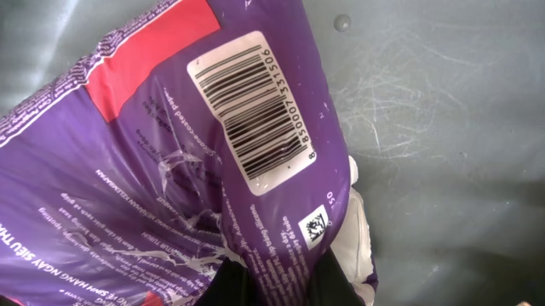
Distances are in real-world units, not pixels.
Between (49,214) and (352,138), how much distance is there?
0.372ft

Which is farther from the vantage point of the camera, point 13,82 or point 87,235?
point 13,82

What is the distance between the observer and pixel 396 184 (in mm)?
111

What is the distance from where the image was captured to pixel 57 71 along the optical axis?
0.131 m

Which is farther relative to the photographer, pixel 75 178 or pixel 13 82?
pixel 13 82

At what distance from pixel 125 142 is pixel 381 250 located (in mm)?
109

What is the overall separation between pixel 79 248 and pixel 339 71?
115 millimetres

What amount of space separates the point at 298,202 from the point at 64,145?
0.274 ft

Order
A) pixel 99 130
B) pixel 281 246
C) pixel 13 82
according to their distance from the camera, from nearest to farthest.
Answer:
1. pixel 281 246
2. pixel 99 130
3. pixel 13 82

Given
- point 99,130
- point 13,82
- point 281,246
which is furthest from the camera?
point 13,82

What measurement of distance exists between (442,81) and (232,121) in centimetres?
7.9

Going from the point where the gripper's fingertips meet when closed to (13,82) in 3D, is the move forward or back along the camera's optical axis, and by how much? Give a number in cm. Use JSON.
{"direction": "forward", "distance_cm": 3.5}

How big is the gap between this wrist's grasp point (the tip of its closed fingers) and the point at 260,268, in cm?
2.6

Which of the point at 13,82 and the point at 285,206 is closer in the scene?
the point at 285,206

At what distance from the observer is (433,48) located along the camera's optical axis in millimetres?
100

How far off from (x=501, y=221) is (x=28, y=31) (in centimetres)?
21.4

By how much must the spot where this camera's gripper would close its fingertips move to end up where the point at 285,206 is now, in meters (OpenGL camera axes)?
(0.004, 0.019, 0.018)

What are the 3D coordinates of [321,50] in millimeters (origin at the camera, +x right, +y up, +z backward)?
(18, 40, -107)

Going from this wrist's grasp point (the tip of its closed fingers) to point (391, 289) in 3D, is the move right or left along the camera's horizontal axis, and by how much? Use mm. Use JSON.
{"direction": "right", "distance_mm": 52}

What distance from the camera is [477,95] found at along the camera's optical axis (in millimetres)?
100

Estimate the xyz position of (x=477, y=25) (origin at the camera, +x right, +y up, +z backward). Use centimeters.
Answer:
(7.2, 4.5, -9.6)

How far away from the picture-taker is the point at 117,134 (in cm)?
9.5

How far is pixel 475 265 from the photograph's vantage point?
0.360 feet

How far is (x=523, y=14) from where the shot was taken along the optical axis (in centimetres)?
9.3

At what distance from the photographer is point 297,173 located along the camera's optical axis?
81 millimetres

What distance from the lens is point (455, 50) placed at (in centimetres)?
9.9

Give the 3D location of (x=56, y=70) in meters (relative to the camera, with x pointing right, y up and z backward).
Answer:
(-0.104, 0.040, -0.130)
